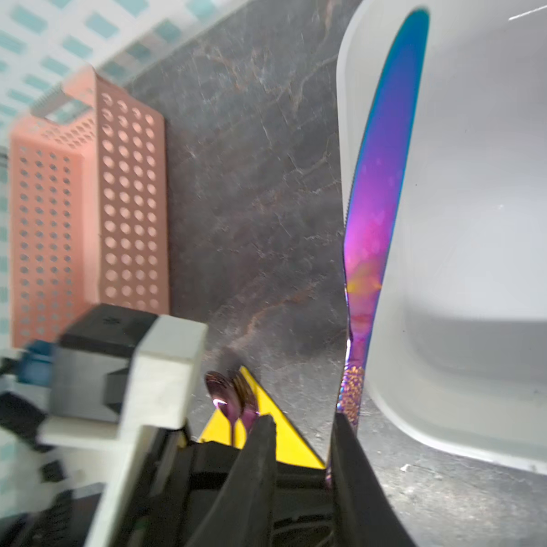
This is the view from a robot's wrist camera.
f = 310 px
lateral delta fingertips to the dark purple spoon @ (x=221, y=393)
Round it.
=> Probably 8 centimetres left.
Must the jaws be moved left so they line up with the white bin @ (x=394, y=416)?
=> no
